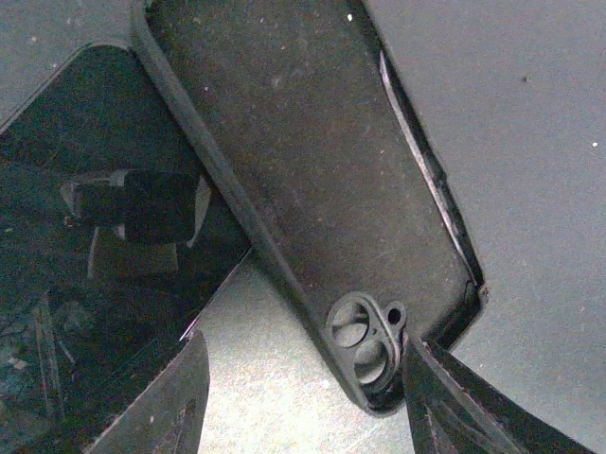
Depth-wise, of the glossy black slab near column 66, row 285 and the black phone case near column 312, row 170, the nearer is the glossy black slab.
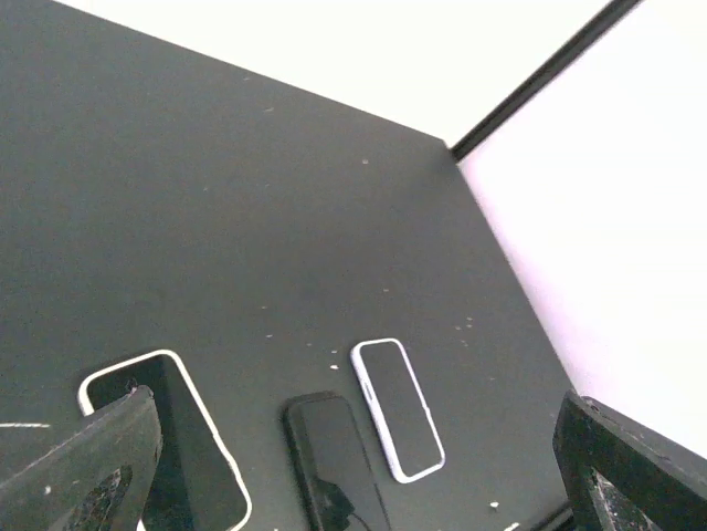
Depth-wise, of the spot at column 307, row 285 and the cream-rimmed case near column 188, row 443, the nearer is the cream-rimmed case near column 188, row 443.
